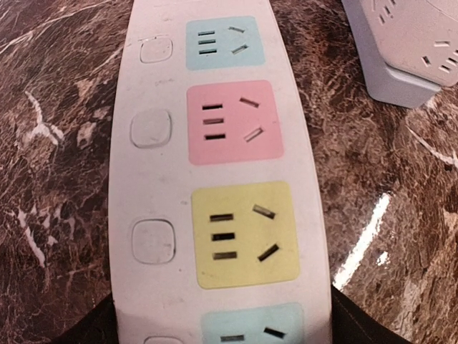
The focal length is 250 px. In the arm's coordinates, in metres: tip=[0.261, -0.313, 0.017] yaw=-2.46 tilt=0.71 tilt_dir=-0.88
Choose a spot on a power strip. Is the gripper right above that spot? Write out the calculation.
Power strip: at (218, 254)
Going straight down, the gripper lands at: (229, 303)
Gap right in the picture ≈ -0.003 m
Gap up in the picture ≈ 0.022 m
Picture right, in the arm's axes = (cos(yaw), sin(yaw)) = (cos(-2.46), sin(-2.46)) = (-0.777, -0.630)
Picture up, in the arm's axes = (-sin(yaw), cos(yaw)) = (0.630, -0.777)
Move = gap right × picture right + gap up × picture up = -0.003 × (-0.777, -0.630) + 0.022 × (0.630, -0.777) = (0.016, -0.015) m
Goal = tip + move = (0.261, -0.313) + (0.016, -0.015) = (0.277, -0.328) m
Distance to move = √(0.016² + (-0.015)²) = 0.022 m
Lined up (within 0.02 m)? 0.022 ≥ 0.02, so no
